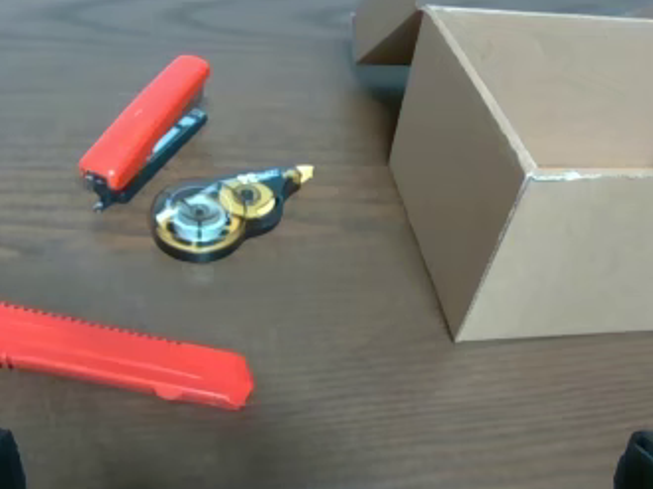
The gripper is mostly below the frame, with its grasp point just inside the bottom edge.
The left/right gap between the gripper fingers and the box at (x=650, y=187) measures 12.5 centimetres right.
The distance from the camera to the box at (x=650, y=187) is 23.8 centimetres.
